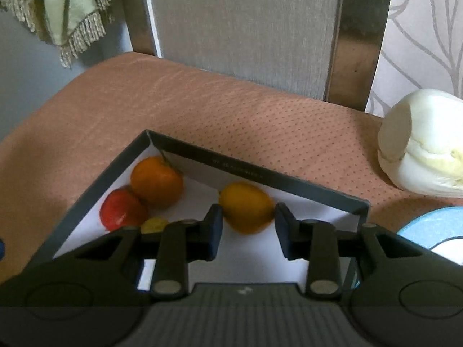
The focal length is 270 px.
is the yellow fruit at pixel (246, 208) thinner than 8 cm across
Yep
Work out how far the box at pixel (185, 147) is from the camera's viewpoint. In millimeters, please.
183
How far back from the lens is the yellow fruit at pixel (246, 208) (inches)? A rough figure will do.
6
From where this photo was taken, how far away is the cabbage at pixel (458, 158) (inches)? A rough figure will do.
6
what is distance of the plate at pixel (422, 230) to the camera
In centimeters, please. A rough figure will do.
14
